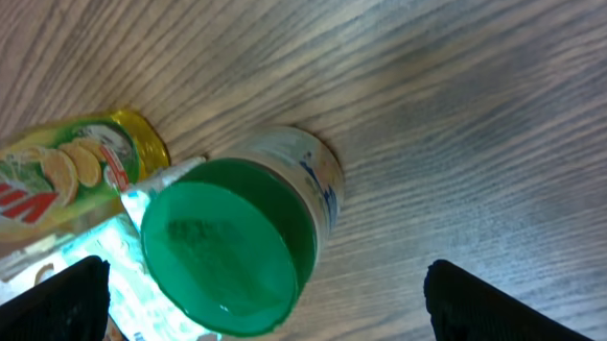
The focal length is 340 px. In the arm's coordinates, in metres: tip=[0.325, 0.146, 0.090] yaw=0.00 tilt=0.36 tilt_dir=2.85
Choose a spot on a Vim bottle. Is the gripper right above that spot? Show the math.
Vim bottle: pixel (38, 178)
Spot straight below the gripper: (298, 233)
Gap right in the picture ≈ -0.121 m
Gap up in the picture ≈ 0.003 m
Picture right, in the arm's axes = (cos(yaw), sin(yaw)) = (cos(0.00), sin(0.00)) = (1.000, 0.000)
Picture up, in the arm's axes = (-sin(yaw), cos(yaw)) = (0.000, 1.000)
Move = gap right * picture right + gap up * picture up = -0.121 * (1.000, 0.000) + 0.003 * (0.000, 1.000) = (-0.121, 0.003) m
Goal = tip + move = (0.325, 0.146) + (-0.121, 0.003) = (0.204, 0.149) m
Distance to move = sqrt((-0.121)^2 + 0.003^2) = 0.121 m
Lined up (within 0.02 m)? 0.121 >= 0.02, so no
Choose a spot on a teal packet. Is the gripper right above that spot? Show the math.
Teal packet: pixel (131, 274)
Spot straight below the gripper: (298, 233)
Gap right in the picture ≈ -0.136 m
Gap up in the picture ≈ -0.096 m
Picture right, in the arm's axes = (cos(yaw), sin(yaw)) = (cos(0.00), sin(0.00)) = (1.000, 0.000)
Picture up, in the arm's axes = (-sin(yaw), cos(yaw)) = (0.000, 1.000)
Move = gap right * picture right + gap up * picture up = -0.136 * (1.000, 0.000) + (-0.096) * (0.000, 1.000) = (-0.136, -0.096) m
Goal = tip + move = (0.325, 0.146) + (-0.136, -0.096) = (0.189, 0.050) m
Distance to move = sqrt((-0.136)^2 + (-0.096)^2) = 0.166 m
Lined up (within 0.02 m)? 0.166 >= 0.02, so no
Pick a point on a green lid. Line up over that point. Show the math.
Green lid: pixel (227, 242)
Spot straight below the gripper: (298, 233)
Gap right in the picture ≈ -0.024 m
Gap up in the picture ≈ -0.005 m
Picture right, in the arm's axes = (cos(yaw), sin(yaw)) = (cos(0.00), sin(0.00)) = (1.000, 0.000)
Picture up, in the arm's axes = (-sin(yaw), cos(yaw)) = (0.000, 1.000)
Move = gap right * picture right + gap up * picture up = -0.024 * (1.000, 0.000) + (-0.005) * (0.000, 1.000) = (-0.024, -0.005) m
Goal = tip + move = (0.325, 0.146) + (-0.024, -0.005) = (0.301, 0.141) m
Distance to move = sqrt((-0.024)^2 + (-0.005)^2) = 0.025 m
Already lined up (within 0.02 m)? 0.025 >= 0.02, so no
